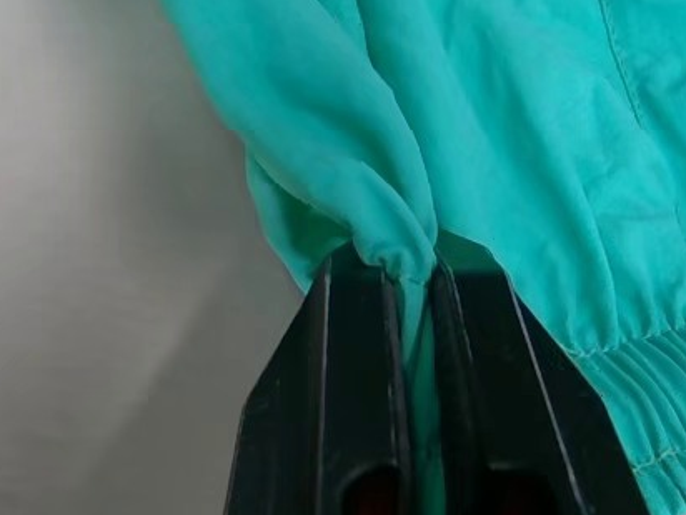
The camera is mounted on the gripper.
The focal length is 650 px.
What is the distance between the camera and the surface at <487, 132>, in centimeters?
The depth is 11.7cm.

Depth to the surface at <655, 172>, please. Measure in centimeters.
I'd estimate 12.7cm.

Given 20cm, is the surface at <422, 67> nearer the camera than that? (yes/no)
yes

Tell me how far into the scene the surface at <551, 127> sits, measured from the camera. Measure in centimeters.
11.9cm.

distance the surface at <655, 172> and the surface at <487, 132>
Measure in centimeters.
It comes to 3.8cm.

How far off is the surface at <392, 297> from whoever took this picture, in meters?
It's about 0.072m away.

